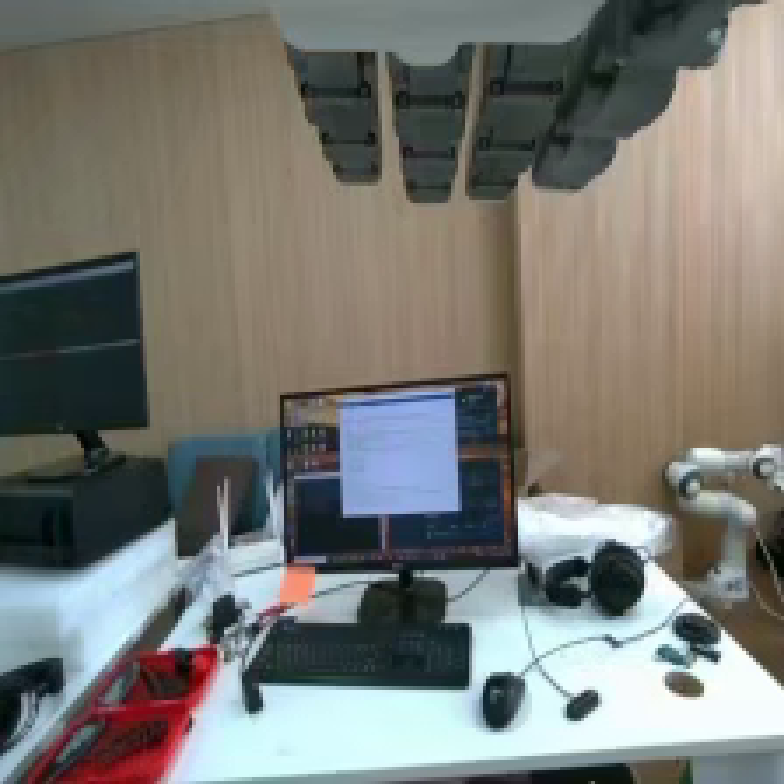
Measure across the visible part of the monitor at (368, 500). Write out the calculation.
Real size ~ 52.0 cm
Edges: (286, 505), (514, 494)
Size in pixels = sqrt((514 - 286)**2 + (505 - 494)**2) = 228 px
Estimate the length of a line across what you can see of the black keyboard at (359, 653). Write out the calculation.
Real size ~ 42.4 cm
Edges: (261, 652), (470, 656)
Size in pixels = sqrt((470 - 261)**2 + (656 - 652)**2) = 209 px
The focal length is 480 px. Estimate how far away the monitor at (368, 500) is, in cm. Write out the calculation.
Distance from the camera = focal length * real size / size in pixels = 480 * 52.0 / 228 = 109.5 cm
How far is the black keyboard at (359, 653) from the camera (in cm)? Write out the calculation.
Distance from the camera = focal length * real size / size in pixels = 480 * 42.4 / 209 = 97.4 cm
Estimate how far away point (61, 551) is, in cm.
105.0
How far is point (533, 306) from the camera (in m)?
2.435
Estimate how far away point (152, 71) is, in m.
2.544
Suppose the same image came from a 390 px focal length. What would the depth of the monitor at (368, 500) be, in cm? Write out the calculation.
Distance from the camera = focal length * real size / size in pixels = 390 * 52.0 / 228 = 88.9 cm
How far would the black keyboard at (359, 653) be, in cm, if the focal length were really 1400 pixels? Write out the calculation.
Distance from the camera = focal length * real size / size in pixels = 1400 * 42.4 / 209 = 284.0 cm
